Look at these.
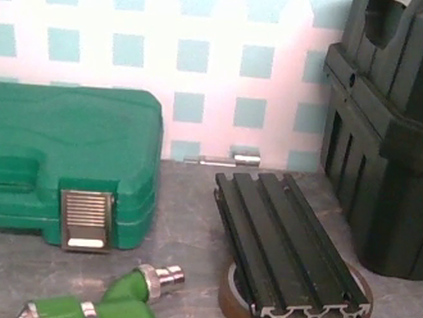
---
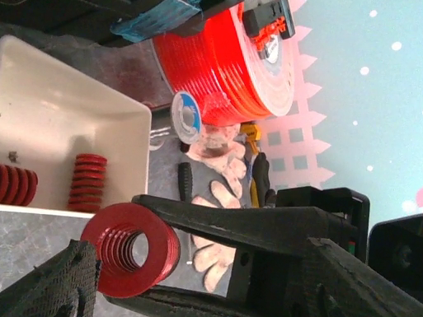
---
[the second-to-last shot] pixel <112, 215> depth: 335 mm
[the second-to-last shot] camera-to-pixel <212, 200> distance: 425 mm
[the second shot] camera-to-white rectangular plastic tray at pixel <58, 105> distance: 293 mm
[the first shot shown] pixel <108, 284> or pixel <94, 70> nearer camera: pixel <108, 284>
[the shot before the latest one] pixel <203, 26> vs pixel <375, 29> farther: pixel <203, 26>
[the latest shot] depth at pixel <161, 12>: 269 mm
